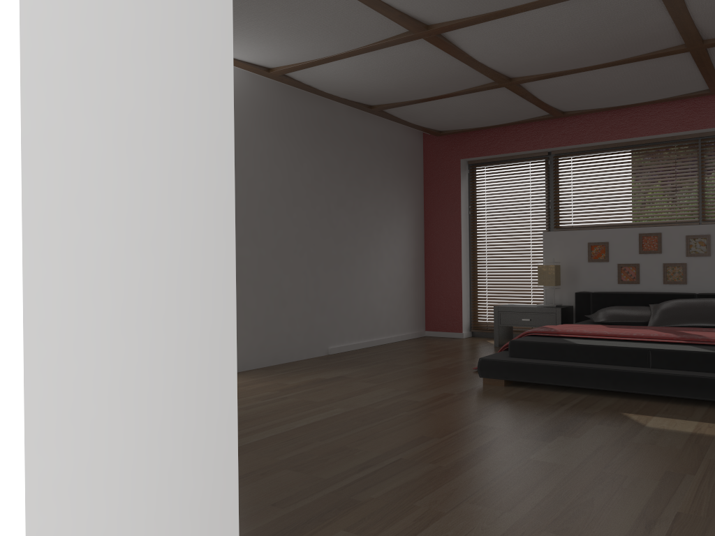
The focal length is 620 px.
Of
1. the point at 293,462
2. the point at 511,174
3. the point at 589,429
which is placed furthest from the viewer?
the point at 511,174

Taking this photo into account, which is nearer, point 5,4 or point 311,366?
point 5,4

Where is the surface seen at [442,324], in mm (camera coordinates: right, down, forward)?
(1017, 682, 7420)

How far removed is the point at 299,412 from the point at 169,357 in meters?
3.16

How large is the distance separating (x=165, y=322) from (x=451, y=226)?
695 cm

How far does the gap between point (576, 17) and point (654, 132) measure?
2.78m

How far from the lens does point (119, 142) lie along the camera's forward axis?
493 millimetres

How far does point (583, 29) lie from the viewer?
392 centimetres

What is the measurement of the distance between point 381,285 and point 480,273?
4.30 feet

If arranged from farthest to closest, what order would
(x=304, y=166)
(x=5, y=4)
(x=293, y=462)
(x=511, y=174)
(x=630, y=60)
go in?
(x=511, y=174) > (x=304, y=166) > (x=630, y=60) > (x=293, y=462) > (x=5, y=4)

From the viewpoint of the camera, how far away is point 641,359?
12.8ft

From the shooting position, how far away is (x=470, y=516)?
6.80 feet

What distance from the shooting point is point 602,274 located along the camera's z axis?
6.25 metres

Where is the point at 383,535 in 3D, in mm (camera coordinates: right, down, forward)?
(82, 834, 1928)

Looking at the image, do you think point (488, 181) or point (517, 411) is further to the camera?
point (488, 181)

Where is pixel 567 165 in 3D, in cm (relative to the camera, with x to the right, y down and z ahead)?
(228, -112, 672)

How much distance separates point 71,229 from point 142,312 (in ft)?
0.29

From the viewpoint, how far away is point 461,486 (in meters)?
2.36

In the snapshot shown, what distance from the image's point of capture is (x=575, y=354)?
4.15m

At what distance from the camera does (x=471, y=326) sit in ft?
24.2

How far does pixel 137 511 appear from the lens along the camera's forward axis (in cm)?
50

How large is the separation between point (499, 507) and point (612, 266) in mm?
4610

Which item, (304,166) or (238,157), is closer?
(238,157)
